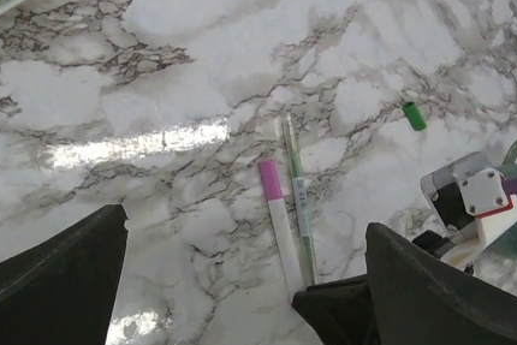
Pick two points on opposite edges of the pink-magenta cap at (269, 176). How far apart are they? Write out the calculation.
Physical size ≈ 3.2 cm
Opposite edges: (266, 159), (274, 199)
Size in the image = √((274 - 266)² + (199 - 159)²) = 41 px
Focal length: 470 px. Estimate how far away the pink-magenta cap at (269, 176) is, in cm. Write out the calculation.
Distance = focal length · physical size / size in the image = 470 · 3.2 / 41 = 36.7 cm
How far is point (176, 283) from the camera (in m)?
0.32
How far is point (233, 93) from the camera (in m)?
0.36
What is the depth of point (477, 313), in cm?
7.7
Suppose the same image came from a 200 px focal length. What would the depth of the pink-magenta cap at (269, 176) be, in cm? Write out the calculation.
Distance = focal length · physical size / size in the image = 200 · 3.2 / 41 = 15.6 cm
